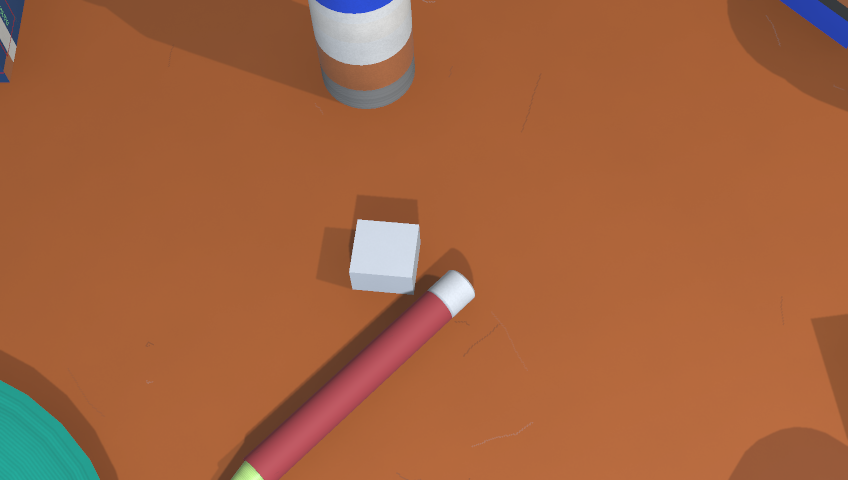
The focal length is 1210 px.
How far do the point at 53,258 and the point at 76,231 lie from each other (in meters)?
0.02

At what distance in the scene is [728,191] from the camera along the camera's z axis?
0.54 metres

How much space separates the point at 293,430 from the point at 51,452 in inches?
3.81

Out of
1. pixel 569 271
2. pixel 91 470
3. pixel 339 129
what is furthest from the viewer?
pixel 339 129

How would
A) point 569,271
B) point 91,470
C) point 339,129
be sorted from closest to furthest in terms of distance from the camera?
point 91,470 < point 569,271 < point 339,129

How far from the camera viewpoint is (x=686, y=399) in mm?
499

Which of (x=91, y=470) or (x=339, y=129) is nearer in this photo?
(x=91, y=470)

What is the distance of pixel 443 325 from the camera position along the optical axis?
0.51 meters

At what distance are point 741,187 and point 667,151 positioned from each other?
3.7cm

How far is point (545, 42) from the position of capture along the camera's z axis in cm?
58.6

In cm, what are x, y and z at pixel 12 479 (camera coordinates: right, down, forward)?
(-16.3, 9.5, 48.2)

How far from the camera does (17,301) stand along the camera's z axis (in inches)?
20.90

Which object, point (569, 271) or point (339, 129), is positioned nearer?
point (569, 271)

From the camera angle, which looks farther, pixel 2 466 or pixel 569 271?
pixel 569 271

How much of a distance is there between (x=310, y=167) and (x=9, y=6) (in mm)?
171

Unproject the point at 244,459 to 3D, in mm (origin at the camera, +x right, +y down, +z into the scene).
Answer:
(-71, 87, 481)

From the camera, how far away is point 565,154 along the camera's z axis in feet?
1.82

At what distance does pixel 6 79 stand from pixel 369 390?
9.53 inches

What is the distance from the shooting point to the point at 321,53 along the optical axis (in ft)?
1.81

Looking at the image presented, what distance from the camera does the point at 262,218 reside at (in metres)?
0.55

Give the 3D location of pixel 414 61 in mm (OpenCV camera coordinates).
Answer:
(-4, -85, 576)

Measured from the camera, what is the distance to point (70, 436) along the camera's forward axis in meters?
0.48

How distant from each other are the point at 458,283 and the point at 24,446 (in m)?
0.19
